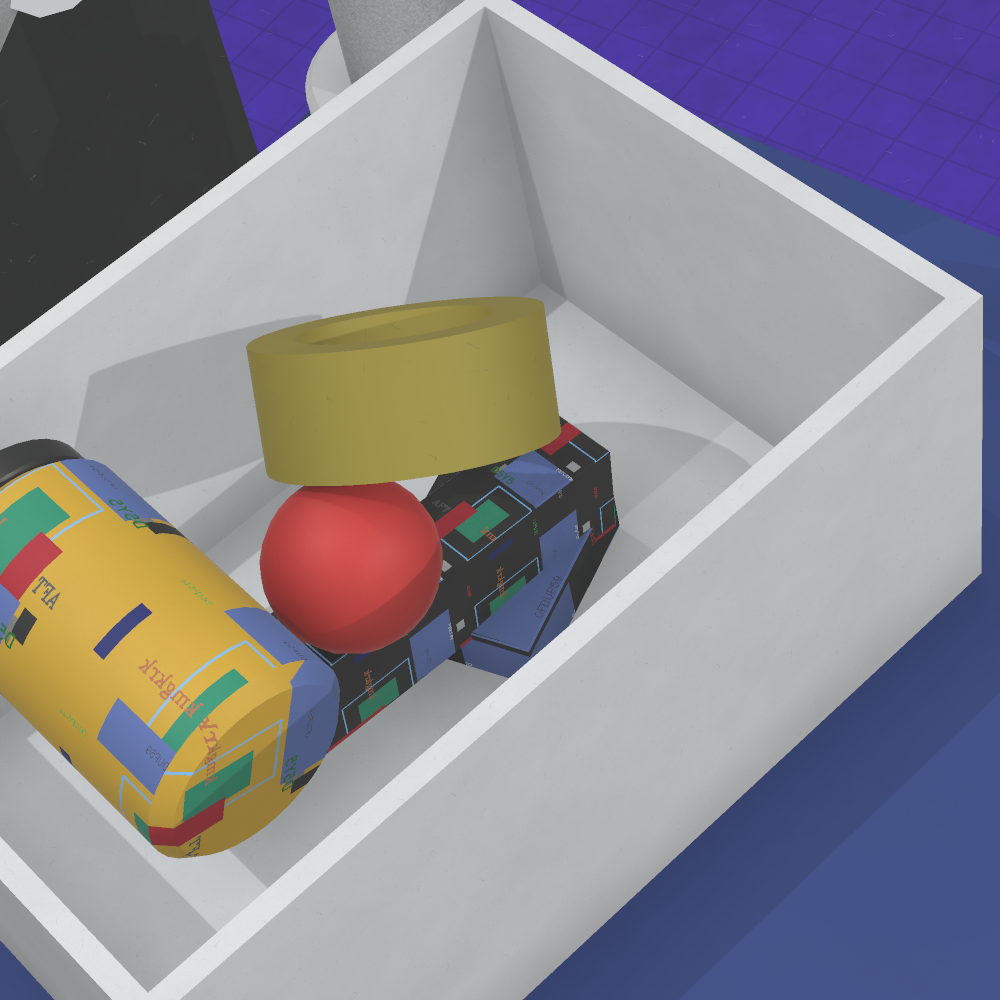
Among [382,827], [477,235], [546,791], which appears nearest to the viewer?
[382,827]

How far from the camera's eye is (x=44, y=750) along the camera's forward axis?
3.324ft

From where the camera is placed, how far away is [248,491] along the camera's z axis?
1.059 meters

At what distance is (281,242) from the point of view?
38.80 inches

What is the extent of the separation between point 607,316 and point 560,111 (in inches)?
4.81

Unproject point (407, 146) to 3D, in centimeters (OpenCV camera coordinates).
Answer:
(-3.8, -14.4, 100.7)

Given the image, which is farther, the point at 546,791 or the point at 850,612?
the point at 850,612

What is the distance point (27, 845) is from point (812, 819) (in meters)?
0.311

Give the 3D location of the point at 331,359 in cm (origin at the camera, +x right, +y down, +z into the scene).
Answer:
(-5.9, -4.9, 87.0)

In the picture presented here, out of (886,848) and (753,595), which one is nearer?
(753,595)

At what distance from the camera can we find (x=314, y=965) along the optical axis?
79.5cm

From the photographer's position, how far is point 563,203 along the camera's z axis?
105.5 cm

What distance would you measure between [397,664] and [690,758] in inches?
4.92

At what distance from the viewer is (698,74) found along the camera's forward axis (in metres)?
2.174

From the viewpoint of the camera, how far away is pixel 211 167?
4.806 ft

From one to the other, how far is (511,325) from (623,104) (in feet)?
0.406

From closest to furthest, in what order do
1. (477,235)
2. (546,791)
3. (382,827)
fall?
(382,827) → (546,791) → (477,235)

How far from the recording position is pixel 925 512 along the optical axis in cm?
93.0

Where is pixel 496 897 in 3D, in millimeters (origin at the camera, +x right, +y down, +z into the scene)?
(-1, 138, 858)

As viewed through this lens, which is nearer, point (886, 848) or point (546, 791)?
point (546, 791)

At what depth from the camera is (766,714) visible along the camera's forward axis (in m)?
0.930

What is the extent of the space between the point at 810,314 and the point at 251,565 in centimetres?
26.7

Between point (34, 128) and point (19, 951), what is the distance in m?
0.547
